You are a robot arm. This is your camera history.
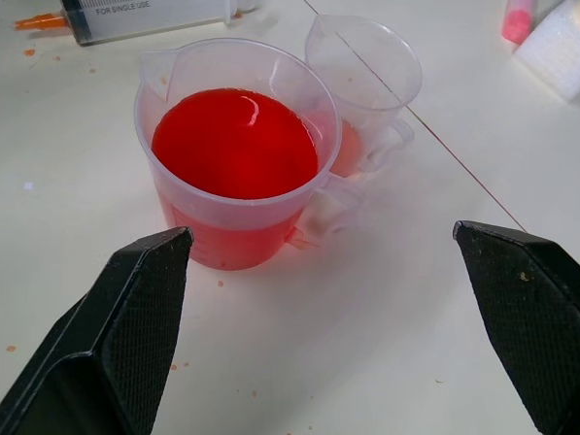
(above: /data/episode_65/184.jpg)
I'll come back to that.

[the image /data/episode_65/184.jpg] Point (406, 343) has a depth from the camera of 24 cm.
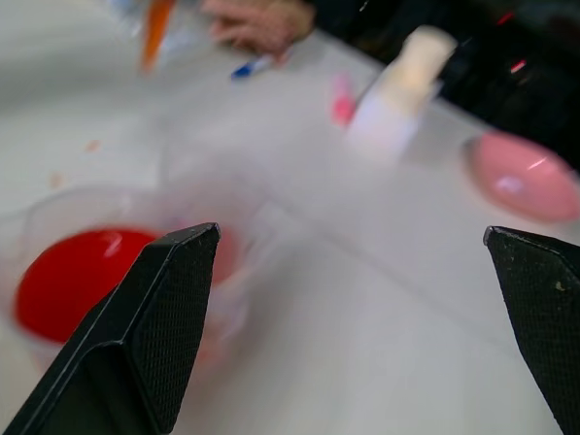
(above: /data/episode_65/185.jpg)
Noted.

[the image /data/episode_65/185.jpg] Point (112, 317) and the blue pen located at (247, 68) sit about 49 cm from each other.
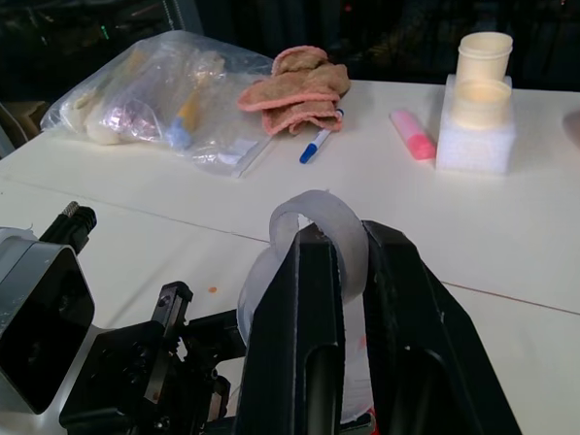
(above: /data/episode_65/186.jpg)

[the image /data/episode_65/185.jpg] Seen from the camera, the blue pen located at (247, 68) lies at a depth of 51 cm.
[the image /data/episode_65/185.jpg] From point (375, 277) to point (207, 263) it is 28 cm.
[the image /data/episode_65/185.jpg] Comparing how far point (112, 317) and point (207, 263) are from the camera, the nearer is point (112, 317).
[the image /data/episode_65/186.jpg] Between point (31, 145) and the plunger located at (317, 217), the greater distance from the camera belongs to point (31, 145).
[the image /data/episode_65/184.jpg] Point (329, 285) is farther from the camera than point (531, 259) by 18 cm.
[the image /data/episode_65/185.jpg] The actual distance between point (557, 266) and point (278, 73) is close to 52 cm.
